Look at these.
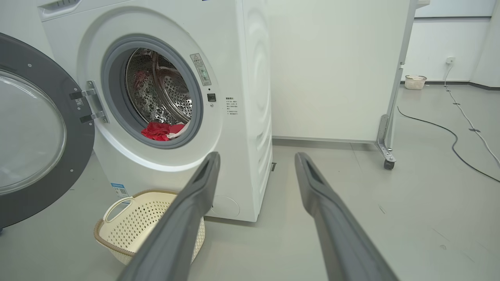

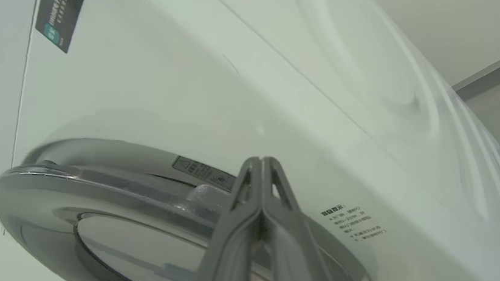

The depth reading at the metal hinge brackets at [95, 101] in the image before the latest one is 57.2 centimeters.
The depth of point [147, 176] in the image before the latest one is 66.5 centimeters.
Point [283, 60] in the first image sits 92.4 centimeters from the camera.
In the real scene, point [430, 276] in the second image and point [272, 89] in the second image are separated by 21.6 centimeters, point to point.
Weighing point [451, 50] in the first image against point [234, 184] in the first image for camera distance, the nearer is point [234, 184] in the first image.
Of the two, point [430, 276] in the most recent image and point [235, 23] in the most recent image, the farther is point [430, 276] in the most recent image.
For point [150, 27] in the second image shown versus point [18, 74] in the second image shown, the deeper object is point [18, 74] in the second image shown.
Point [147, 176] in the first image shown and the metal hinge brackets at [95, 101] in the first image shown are 27.3 centimeters apart.
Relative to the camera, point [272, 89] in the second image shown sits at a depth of 18.9 centimeters.
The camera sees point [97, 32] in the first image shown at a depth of 48.2 centimeters.
